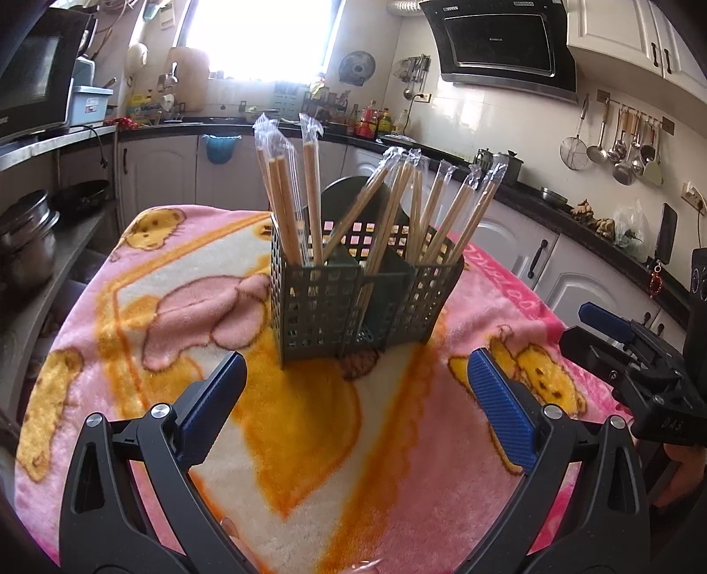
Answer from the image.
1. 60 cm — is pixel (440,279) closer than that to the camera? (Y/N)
Y
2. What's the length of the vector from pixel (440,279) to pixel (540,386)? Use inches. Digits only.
8.2
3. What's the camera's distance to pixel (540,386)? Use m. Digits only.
0.272
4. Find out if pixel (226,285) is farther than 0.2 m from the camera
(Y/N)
Y
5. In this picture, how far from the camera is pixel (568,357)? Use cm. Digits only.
11.0
